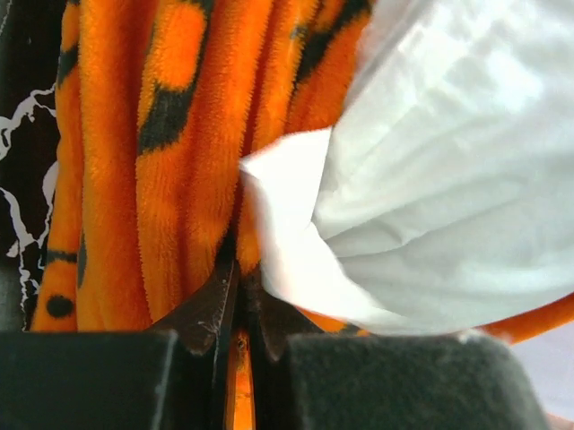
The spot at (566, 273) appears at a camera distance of 16.3 cm.
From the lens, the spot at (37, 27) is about 15.6 cm away.
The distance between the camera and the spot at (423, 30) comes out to 12.3 cm.
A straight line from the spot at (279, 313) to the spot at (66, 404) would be 6.5 cm long.
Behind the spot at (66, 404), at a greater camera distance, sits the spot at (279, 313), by 6.3 cm.
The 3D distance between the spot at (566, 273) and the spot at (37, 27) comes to 24.1 cm.
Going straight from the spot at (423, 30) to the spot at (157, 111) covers 8.4 cm.
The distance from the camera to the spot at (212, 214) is 11.6 cm.
